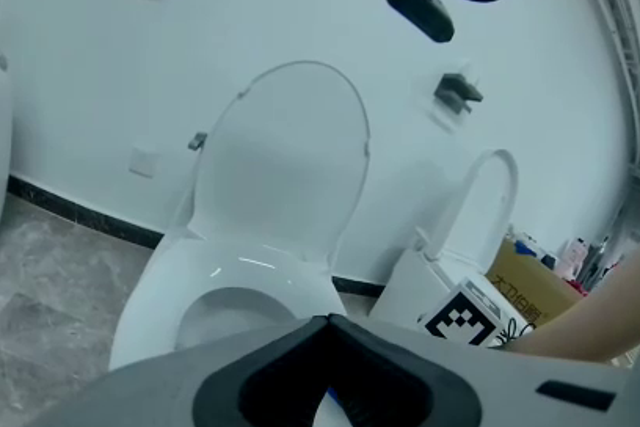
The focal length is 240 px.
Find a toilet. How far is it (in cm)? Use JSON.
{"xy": [232, 267], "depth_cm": 41.1}
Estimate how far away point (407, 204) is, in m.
1.015
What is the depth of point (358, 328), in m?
0.090
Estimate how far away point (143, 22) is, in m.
0.523
